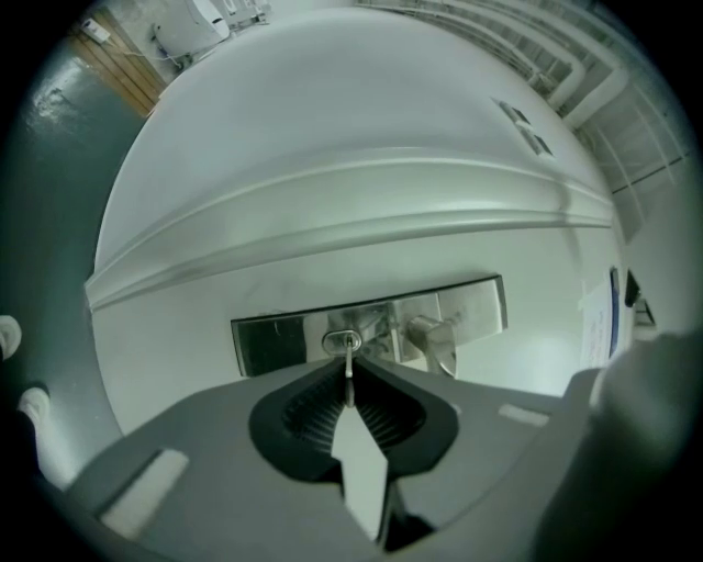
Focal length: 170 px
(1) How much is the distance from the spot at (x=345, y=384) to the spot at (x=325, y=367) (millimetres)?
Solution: Approx. 21 millimetres
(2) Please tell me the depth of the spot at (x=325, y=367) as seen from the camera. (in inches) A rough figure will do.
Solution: Approx. 4 inches
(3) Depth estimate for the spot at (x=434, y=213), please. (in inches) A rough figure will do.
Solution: Approx. 7 inches
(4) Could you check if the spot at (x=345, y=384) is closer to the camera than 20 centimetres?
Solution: Yes
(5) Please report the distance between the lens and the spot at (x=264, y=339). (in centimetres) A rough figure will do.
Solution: Approx. 16 centimetres
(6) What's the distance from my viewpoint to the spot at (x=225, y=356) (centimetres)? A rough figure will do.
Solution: Approx. 16 centimetres
